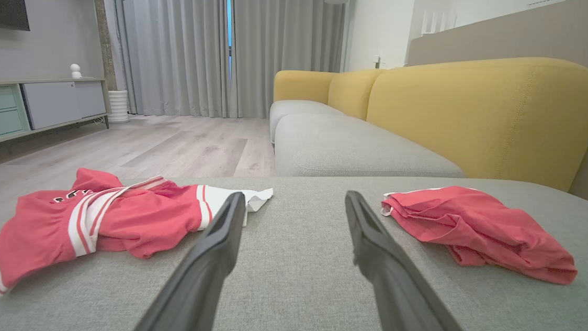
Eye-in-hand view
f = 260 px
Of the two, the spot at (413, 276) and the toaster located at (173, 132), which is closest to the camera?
I don't see any toaster in this image.
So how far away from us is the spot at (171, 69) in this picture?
Roughly 353.8 centimetres from the viewpoint.
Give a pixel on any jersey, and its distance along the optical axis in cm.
(105, 222), 27.1 centimetres
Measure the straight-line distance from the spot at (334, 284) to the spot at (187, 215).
It's about 18.3 centimetres.
